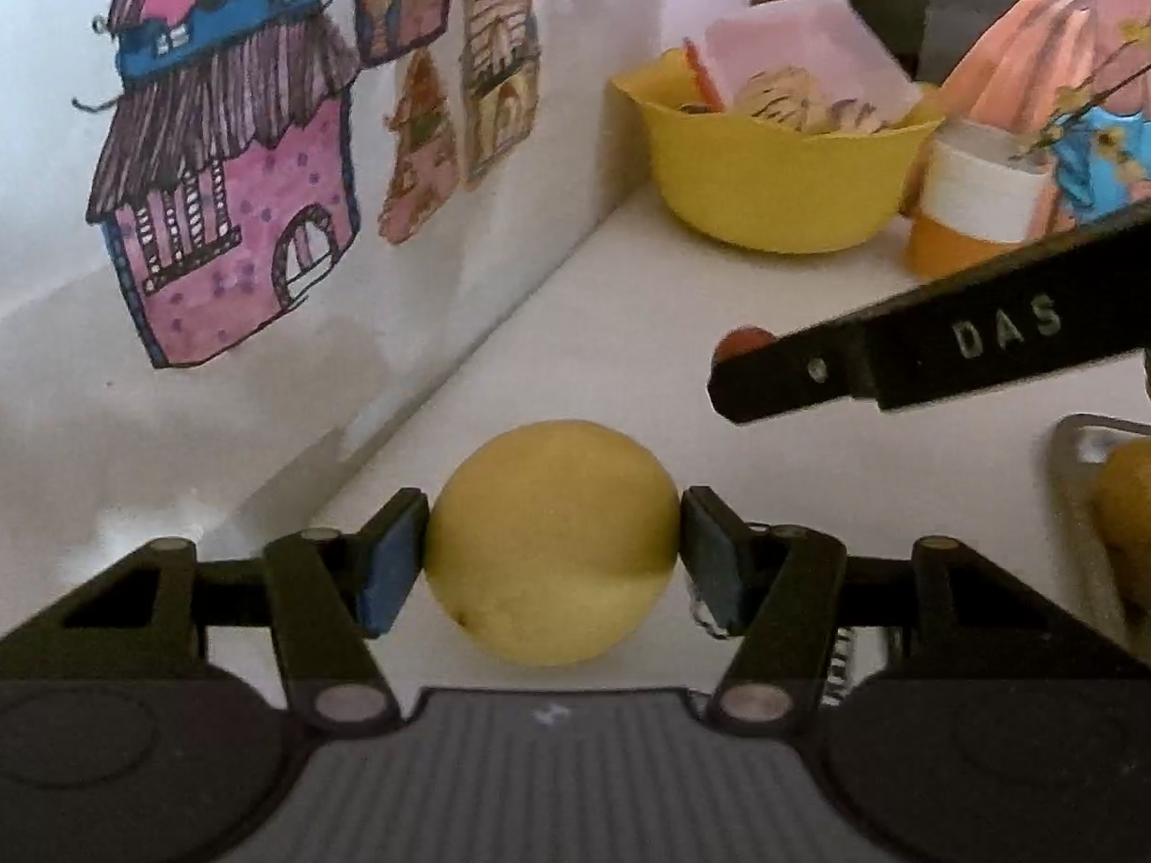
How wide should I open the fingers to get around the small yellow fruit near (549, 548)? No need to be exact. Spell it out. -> Five centimetres.
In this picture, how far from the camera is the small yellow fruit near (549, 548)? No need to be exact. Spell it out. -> Thirteen centimetres.
